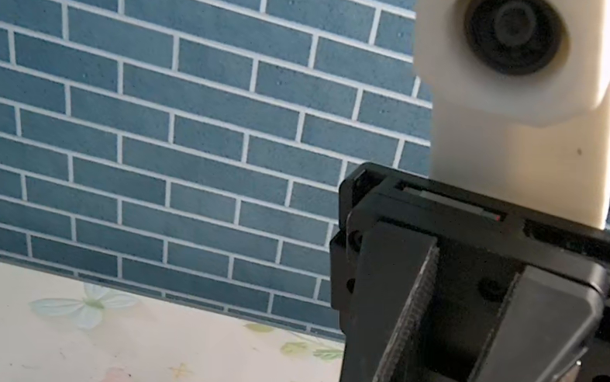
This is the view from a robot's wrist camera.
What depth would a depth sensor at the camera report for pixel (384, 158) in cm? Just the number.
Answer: 66.3
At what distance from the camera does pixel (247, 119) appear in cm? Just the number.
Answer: 67.6
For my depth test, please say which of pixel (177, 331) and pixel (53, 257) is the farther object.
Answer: pixel (53, 257)
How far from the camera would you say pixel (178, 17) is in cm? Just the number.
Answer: 65.0
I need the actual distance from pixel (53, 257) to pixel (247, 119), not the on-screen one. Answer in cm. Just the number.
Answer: 34.7
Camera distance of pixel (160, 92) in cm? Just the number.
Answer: 68.1
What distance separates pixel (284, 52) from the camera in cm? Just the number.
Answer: 64.3
